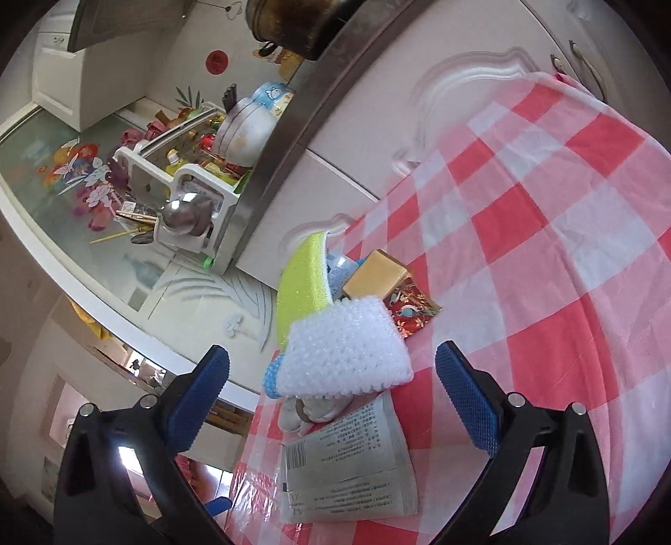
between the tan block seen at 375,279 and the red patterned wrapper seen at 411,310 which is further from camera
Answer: the tan block
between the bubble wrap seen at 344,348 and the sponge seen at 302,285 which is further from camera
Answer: the sponge
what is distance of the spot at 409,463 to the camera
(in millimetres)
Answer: 122mm
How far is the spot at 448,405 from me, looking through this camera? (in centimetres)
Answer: 12.8cm
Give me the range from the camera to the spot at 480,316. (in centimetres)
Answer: 14.2cm
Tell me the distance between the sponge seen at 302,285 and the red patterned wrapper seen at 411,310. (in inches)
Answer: 4.4in
